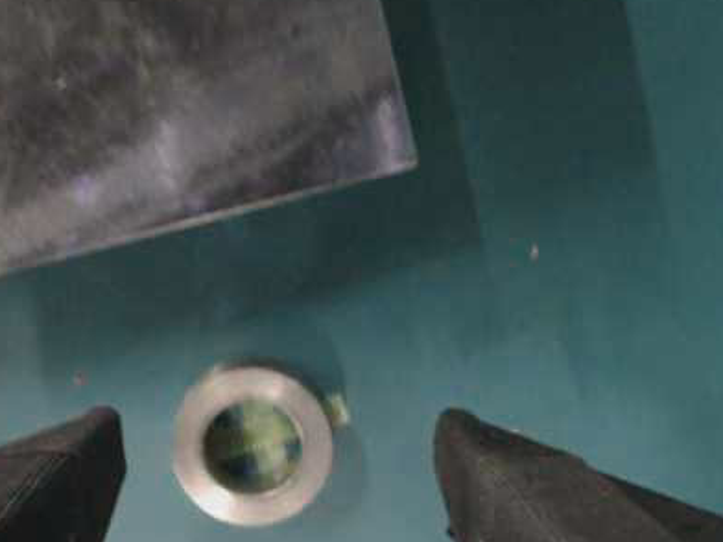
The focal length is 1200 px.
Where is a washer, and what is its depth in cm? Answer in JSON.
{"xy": [231, 386], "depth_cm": 18.3}
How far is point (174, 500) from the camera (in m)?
0.196
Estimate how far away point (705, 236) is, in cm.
18.9
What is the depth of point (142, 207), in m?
0.161
